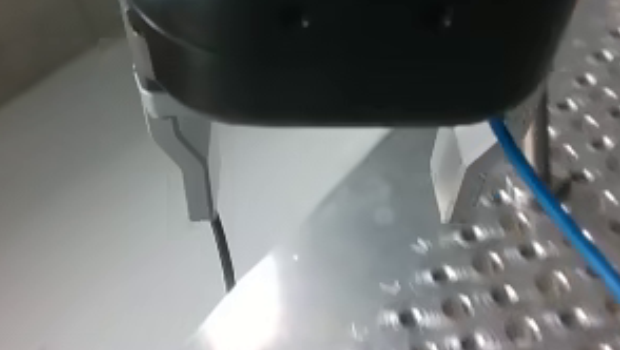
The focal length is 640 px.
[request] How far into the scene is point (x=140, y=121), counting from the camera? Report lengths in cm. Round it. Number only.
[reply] 183
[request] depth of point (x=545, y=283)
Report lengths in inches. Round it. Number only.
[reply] 8
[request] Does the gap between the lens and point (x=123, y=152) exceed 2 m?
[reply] No.
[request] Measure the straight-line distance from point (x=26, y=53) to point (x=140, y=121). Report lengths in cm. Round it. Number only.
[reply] 72
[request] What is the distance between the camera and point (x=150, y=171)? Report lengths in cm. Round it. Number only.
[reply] 160
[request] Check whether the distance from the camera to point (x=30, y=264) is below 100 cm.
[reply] No.
